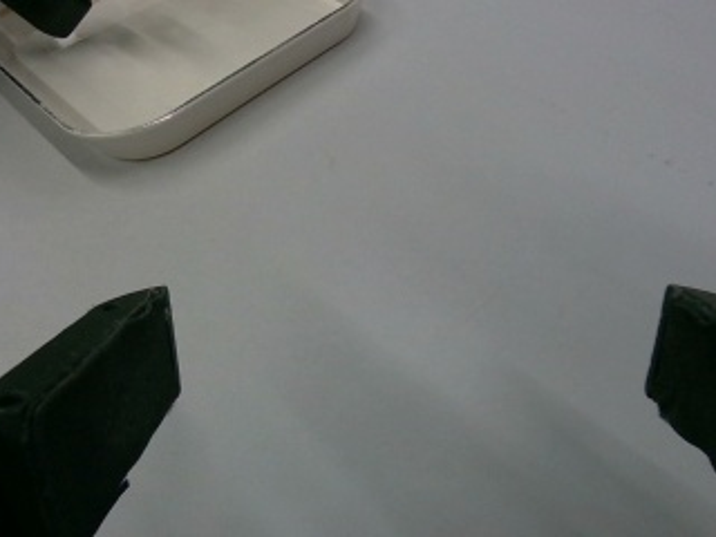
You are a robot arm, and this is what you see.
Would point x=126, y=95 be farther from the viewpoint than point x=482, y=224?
Yes
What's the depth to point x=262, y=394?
About 5.1 inches
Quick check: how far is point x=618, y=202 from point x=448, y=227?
About 2.2 inches
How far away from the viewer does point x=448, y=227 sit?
About 6.2 inches
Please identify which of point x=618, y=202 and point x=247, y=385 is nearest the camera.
Point x=247, y=385
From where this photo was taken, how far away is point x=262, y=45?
About 8.8 inches
